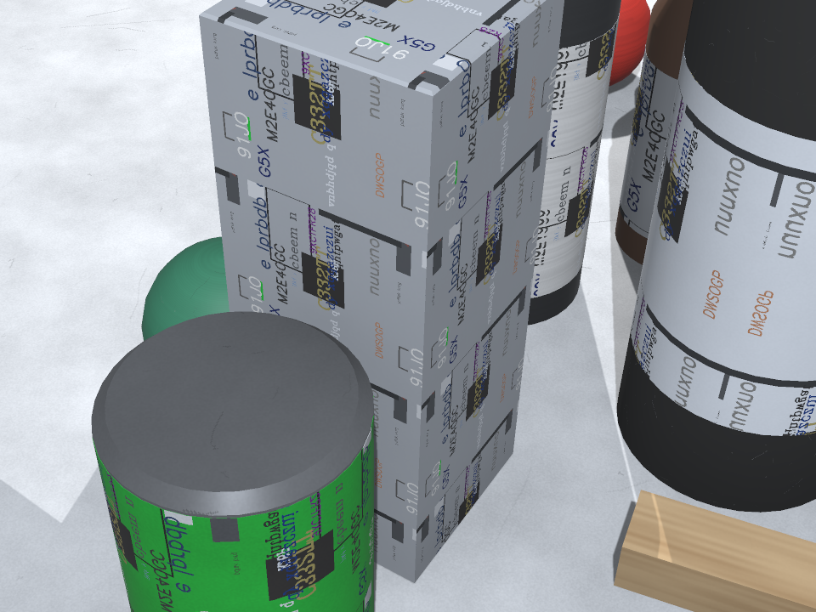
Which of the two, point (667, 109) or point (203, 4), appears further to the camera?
point (203, 4)

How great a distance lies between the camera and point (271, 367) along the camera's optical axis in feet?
1.073

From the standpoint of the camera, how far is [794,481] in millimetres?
424

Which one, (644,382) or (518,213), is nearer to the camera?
(518,213)

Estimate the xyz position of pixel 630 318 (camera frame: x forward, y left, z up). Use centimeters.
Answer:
(51.0, -9.3, -0.5)

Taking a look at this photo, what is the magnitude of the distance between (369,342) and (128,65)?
0.368 metres

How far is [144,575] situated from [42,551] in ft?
0.350

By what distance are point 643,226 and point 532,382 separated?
0.309ft

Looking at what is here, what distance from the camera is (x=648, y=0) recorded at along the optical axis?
0.725 metres

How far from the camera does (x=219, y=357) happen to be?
0.330 m

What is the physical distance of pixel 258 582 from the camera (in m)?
0.313

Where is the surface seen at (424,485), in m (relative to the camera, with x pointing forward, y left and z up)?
(0.379, -0.005, -0.056)

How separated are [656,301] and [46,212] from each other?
293 millimetres

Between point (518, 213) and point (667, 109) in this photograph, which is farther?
point (667, 109)

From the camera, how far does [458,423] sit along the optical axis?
385mm

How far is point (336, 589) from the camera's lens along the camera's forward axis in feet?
1.094

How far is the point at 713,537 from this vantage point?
39.9 centimetres
